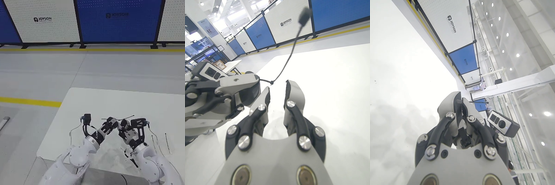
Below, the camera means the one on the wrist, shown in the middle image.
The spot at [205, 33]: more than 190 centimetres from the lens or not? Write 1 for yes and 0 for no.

1

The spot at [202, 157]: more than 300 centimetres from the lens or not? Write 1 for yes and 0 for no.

0

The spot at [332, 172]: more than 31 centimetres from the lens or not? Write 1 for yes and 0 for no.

0

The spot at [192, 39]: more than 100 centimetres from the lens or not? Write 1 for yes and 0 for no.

1

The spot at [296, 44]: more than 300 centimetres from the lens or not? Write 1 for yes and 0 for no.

0

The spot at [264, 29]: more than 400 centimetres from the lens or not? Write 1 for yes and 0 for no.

0

